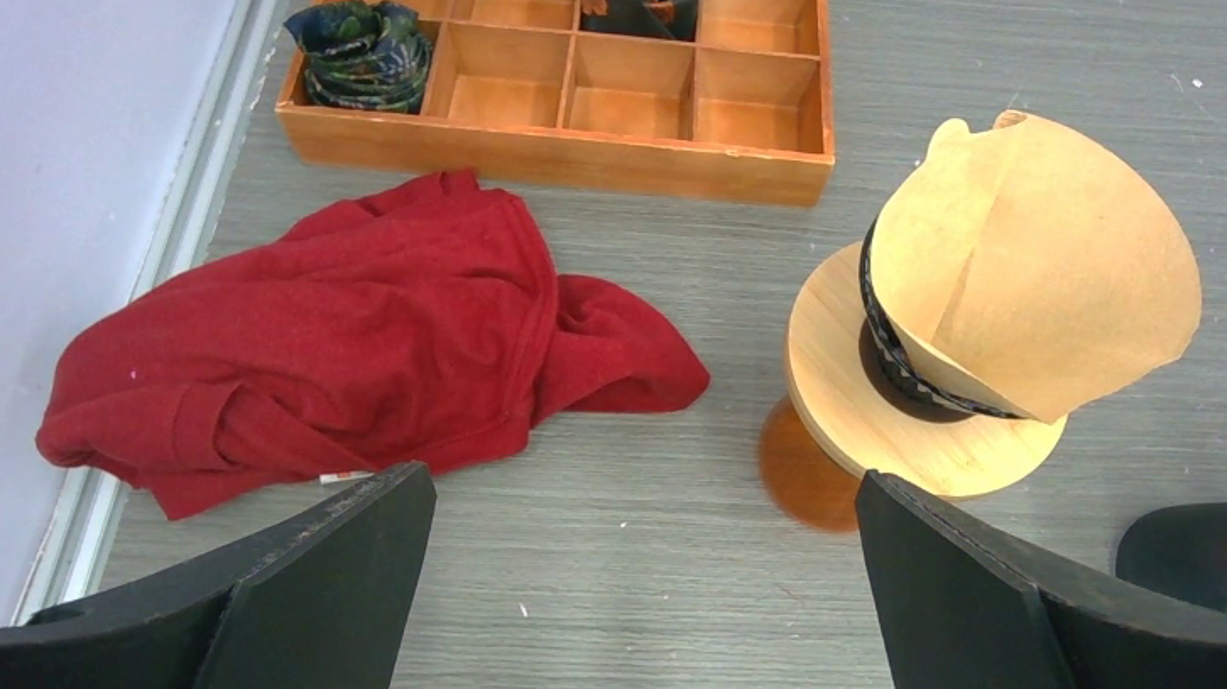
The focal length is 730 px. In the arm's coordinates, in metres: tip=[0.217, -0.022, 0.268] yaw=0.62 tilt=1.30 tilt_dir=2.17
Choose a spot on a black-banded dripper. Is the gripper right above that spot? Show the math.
Black-banded dripper: pixel (886, 353)
Spot straight below the gripper: (609, 636)
Error right in the picture ≈ 0.087 m
Error up in the picture ≈ 0.072 m
Picture right, in the arm's axes = (cos(yaw), sin(yaw)) = (cos(0.62), sin(0.62)) = (0.814, 0.581)
Picture up, in the arm's axes = (-sin(yaw), cos(yaw)) = (-0.581, 0.814)
Move = error right × picture right + error up × picture up = 0.087 × (0.814, 0.581) + 0.072 × (-0.581, 0.814) = (0.029, 0.109) m
Target = tip + move = (0.217, -0.022) + (0.029, 0.109) = (0.246, 0.087) m
Length of the move = √(0.029² + 0.109²) = 0.113 m
Lined up (within 0.02 m)? 0.113 ≥ 0.02, so no
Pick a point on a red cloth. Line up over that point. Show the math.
Red cloth: pixel (325, 360)
Spot straight below the gripper: (609, 636)
Error right in the picture ≈ -0.148 m
Error up in the picture ≈ 0.124 m
Picture right, in the arm's axes = (cos(yaw), sin(yaw)) = (cos(0.62), sin(0.62)) = (0.814, 0.581)
Picture up, in the arm's axes = (-sin(yaw), cos(yaw)) = (-0.581, 0.814)
Move = error right × picture right + error up × picture up = -0.148 × (0.814, 0.581) + 0.124 × (-0.581, 0.814) = (-0.193, 0.015) m
Target = tip + move = (0.217, -0.022) + (-0.193, 0.015) = (0.024, -0.007) m
Length of the move = √((-0.193)² + 0.015²) = 0.194 m
Lined up to begin with (within 0.02 m)? 0.194 ≥ 0.02, so no
